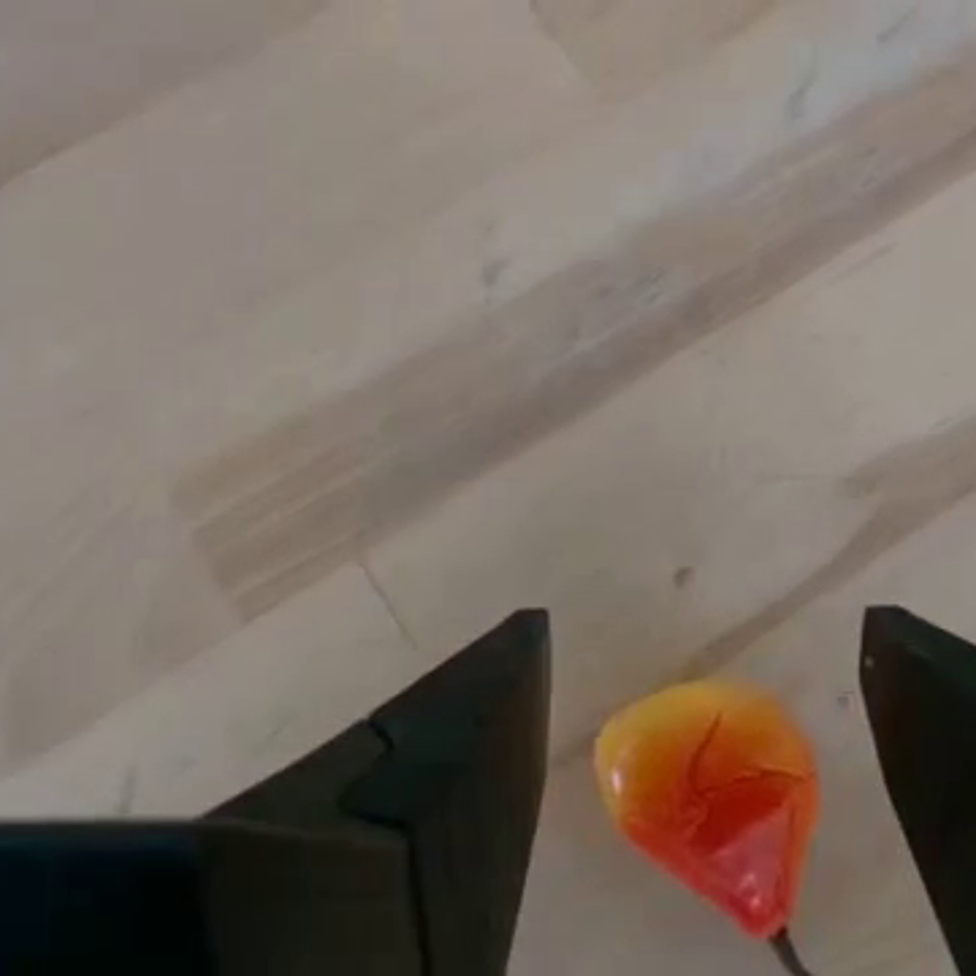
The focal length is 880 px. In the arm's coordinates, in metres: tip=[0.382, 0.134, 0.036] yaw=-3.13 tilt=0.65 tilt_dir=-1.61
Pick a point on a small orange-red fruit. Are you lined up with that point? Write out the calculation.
Small orange-red fruit: pixel (708, 793)
Where the gripper would land, going straight down: (677, 666)
Offset right in the image: about 0.002 m
Offset up in the image: about -0.019 m
Image right, in the arm's axes = (cos(yaw), sin(yaw)) = (cos(-3.13), sin(-3.13)) = (-1.000, -0.012)
Image up, in the arm's axes = (-sin(yaw), cos(yaw)) = (0.012, -1.000)
Move = offset right * image right + offset up * image up = 0.002 * (-1.000, -0.012) + (-0.019) * (0.012, -1.000) = (-0.002, 0.019) m
Goal = tip + move = (0.382, 0.134) + (-0.002, 0.019) = (0.380, 0.153) m
Distance to move = sqrt((-0.002)^2 + 0.019^2) = 0.019 m
Lined up (within 0.02 m)? 0.019 < 0.02, so yes
